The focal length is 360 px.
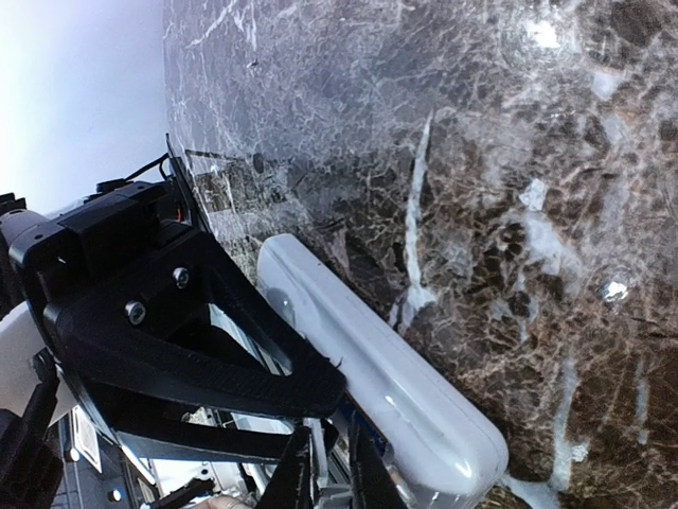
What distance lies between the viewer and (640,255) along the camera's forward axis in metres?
0.043

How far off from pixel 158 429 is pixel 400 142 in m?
0.120

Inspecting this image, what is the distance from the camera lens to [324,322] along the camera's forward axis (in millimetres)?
119

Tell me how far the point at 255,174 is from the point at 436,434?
16.2 centimetres

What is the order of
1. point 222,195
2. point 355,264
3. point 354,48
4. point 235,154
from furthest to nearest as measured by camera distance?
point 222,195 > point 235,154 > point 355,264 > point 354,48

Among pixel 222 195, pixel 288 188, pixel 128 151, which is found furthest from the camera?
pixel 128 151

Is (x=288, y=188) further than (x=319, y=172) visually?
Yes

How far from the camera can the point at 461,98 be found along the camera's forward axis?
2.68 inches

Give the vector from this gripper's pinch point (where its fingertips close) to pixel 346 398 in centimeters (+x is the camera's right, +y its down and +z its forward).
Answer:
(0.5, -0.9, 1.1)

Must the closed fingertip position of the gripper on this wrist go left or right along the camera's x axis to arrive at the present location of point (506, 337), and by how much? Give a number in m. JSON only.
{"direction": "right", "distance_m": 0.039}

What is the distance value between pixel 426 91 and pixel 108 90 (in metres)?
0.663

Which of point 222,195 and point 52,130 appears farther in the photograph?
point 52,130

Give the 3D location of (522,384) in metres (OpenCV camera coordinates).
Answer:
(0.043, 0.029, 0.070)

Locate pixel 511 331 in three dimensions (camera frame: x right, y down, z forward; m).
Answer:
(0.039, 0.016, 0.071)

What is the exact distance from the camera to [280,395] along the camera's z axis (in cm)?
9.2

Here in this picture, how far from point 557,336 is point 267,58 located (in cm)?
15.4

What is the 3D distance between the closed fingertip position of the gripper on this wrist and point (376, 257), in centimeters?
5.6

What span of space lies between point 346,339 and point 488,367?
45 millimetres

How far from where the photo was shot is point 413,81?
0.078 metres

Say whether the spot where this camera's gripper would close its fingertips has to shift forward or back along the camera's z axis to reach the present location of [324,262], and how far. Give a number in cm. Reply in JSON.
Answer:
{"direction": "forward", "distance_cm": 5.1}

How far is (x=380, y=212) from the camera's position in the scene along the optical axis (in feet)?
0.340

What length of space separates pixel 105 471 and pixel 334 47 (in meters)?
4.998

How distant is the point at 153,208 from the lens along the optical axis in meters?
0.123

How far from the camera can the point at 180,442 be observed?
0.341ft

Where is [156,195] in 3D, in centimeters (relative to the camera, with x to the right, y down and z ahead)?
(-6.4, -2.2, 12.3)

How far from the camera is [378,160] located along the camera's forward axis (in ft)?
0.324

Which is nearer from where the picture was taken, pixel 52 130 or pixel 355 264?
pixel 355 264
